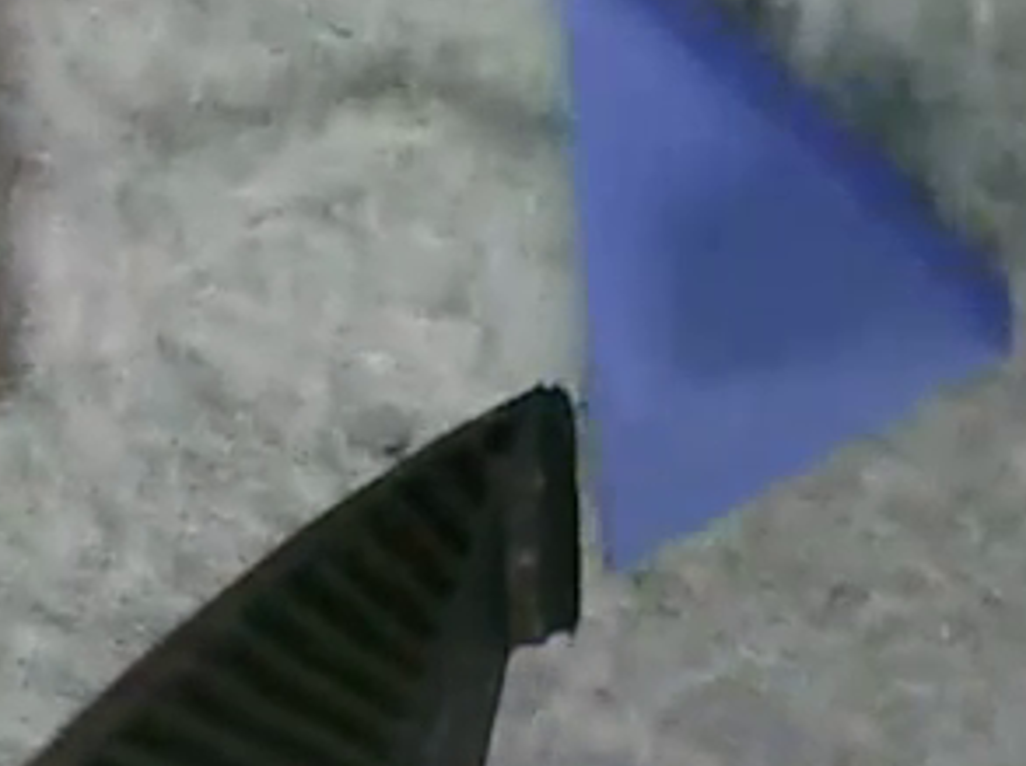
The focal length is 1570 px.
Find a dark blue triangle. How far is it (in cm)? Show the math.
Location: (744, 250)
Edge pixels: (580, 238), (936, 210)
Span in the image = sqrt((936 - 580)^2 + (238 - 210)^2) = 357 px
Actual span: about 2.9 cm
Distance = focal length * actual span / span in the image = 1570 * 2.9 / 357 = 12.8 cm
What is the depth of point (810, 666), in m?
0.165
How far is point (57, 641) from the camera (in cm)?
17.9
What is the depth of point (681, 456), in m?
0.137
